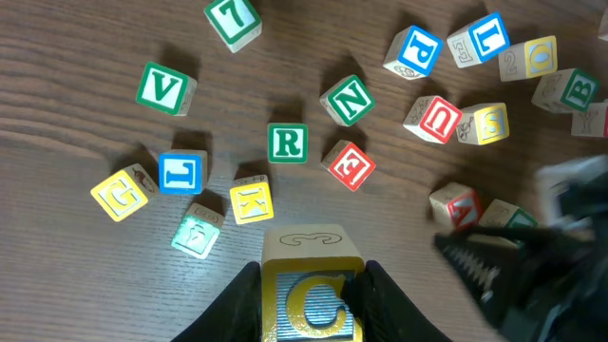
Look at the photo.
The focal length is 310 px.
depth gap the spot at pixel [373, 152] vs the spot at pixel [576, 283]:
90 mm.
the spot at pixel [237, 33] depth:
217 mm.
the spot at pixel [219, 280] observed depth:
281 mm.
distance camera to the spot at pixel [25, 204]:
245 mm.
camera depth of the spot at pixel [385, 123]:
277 mm.
